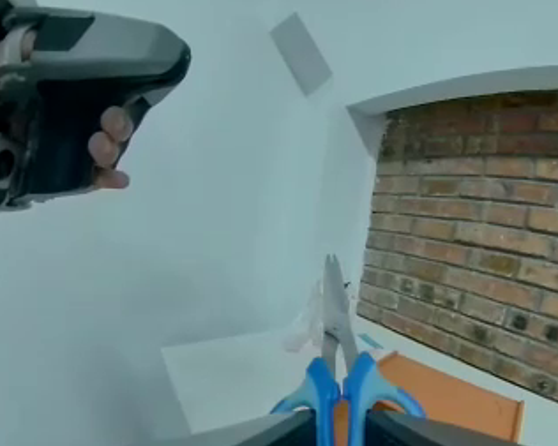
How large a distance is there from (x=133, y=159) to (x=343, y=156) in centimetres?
57.6

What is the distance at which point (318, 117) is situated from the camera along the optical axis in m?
0.811

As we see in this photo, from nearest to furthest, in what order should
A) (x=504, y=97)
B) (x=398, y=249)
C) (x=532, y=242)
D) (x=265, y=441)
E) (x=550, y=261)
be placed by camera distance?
(x=265, y=441) < (x=550, y=261) < (x=532, y=242) < (x=504, y=97) < (x=398, y=249)

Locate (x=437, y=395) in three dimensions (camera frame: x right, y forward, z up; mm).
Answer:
(228, 291, -255)

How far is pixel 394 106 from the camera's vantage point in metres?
0.722

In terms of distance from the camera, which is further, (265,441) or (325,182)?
(325,182)

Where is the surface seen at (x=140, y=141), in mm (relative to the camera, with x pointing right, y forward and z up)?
(-361, 694, 216)

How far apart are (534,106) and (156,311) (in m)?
1.018

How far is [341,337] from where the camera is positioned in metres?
0.119

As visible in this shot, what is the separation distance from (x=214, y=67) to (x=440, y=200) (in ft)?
2.410

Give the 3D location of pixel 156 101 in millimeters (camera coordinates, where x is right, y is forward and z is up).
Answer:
(-76, 163, 76)

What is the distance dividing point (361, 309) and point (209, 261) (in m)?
0.513

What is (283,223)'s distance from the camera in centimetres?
85.3

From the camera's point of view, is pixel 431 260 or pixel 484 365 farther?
pixel 431 260

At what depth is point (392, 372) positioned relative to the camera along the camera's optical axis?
361 millimetres

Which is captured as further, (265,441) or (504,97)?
(504,97)

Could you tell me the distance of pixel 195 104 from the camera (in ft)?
2.452

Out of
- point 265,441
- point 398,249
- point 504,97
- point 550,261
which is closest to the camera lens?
point 265,441

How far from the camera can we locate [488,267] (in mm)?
494

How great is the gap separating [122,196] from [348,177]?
0.625m

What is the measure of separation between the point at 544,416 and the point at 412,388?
32.8 centimetres

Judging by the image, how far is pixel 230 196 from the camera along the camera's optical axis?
794mm

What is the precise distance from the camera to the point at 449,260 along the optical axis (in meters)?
0.587
